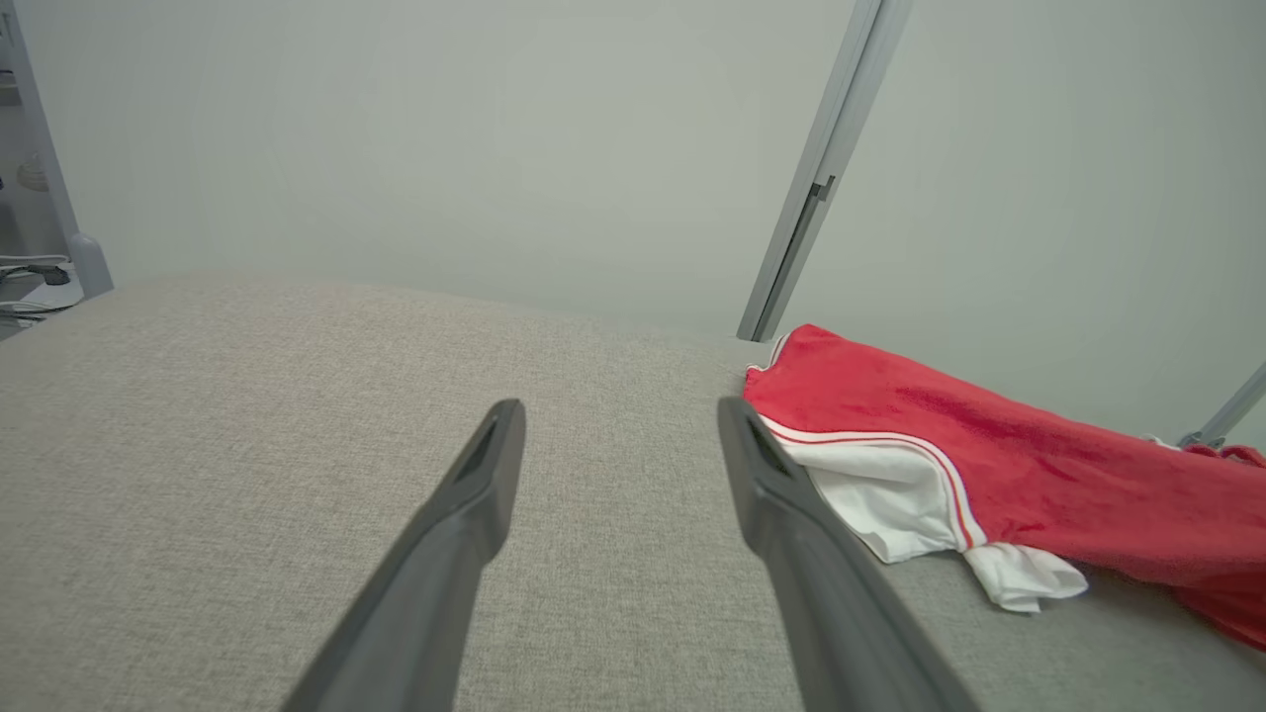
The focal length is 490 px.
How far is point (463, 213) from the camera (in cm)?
66.1
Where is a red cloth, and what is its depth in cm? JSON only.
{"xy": [1135, 507], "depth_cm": 23.7}
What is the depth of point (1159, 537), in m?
0.228
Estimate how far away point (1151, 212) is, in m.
0.708
